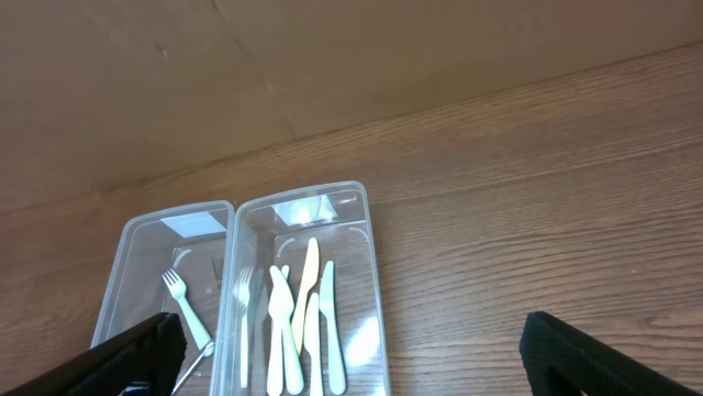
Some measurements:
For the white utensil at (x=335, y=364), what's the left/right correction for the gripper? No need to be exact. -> About 2 cm left.
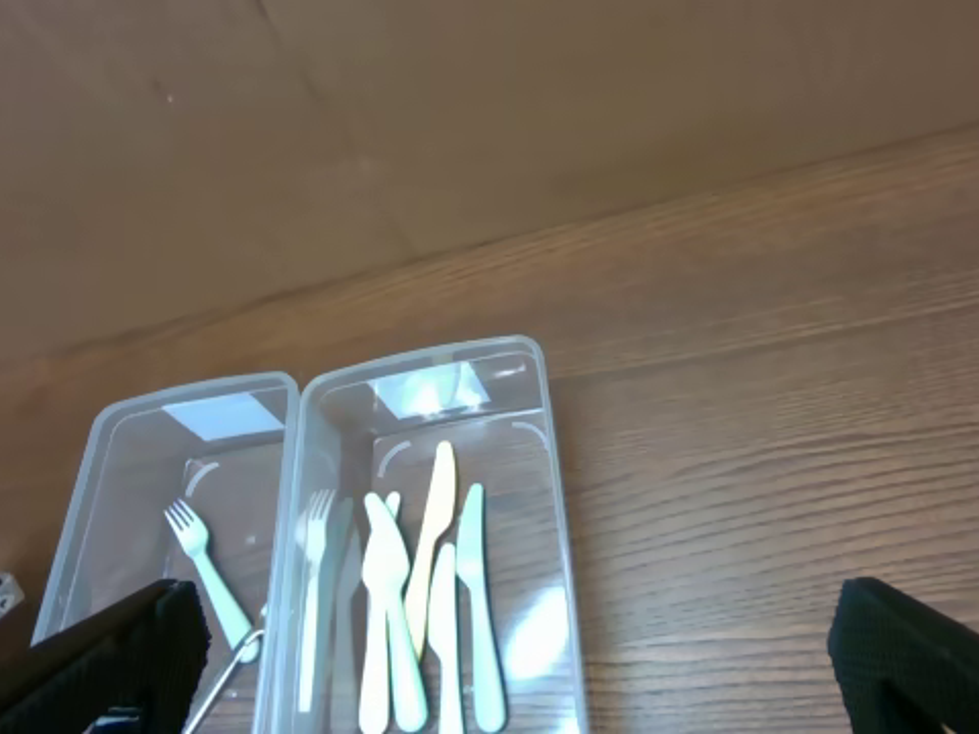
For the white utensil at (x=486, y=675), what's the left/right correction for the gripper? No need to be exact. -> About 2 cm left.
